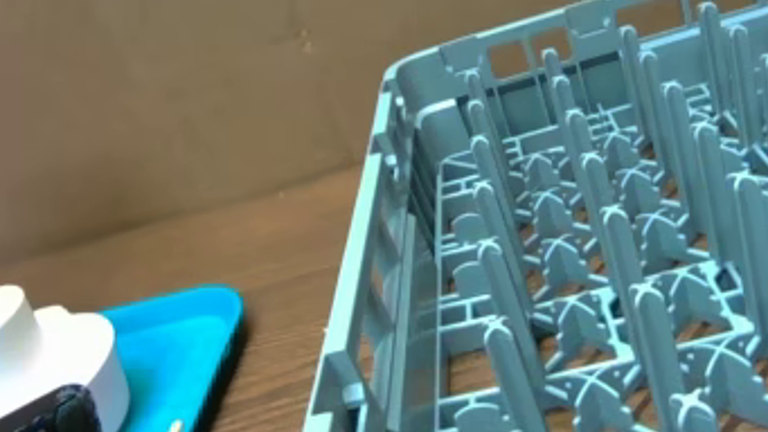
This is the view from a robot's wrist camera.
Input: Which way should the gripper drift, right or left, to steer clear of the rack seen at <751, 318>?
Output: Left
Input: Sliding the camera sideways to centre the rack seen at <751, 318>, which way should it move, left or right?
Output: Right
